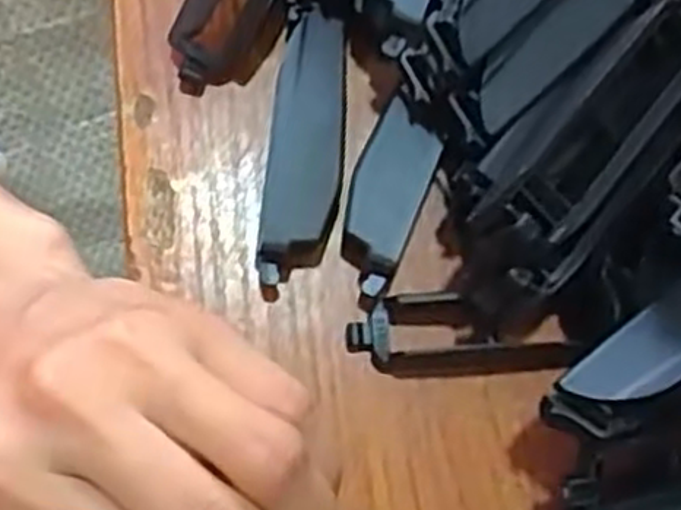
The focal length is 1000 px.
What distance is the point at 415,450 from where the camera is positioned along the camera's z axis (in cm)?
25.7

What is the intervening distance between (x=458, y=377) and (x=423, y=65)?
0.263 feet

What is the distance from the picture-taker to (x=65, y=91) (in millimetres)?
398

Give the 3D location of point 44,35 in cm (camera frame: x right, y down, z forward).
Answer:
(-11.6, -8.6, 38.4)

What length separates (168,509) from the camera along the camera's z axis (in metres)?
0.196

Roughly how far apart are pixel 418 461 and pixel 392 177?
2.87 inches

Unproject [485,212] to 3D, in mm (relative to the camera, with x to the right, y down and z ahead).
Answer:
(32, -9, 219)

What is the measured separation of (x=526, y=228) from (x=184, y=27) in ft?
0.341

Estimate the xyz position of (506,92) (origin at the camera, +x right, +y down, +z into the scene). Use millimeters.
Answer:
(38, -38, 233)

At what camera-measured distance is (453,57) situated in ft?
0.738

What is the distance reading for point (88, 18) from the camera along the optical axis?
1.275 ft

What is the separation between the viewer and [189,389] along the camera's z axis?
20.6 cm

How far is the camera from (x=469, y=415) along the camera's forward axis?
0.258 metres

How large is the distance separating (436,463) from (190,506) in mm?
81

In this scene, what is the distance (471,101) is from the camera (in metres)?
0.233

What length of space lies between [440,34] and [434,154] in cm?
3.6

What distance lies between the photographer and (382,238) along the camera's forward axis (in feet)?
0.816

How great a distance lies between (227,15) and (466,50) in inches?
3.12
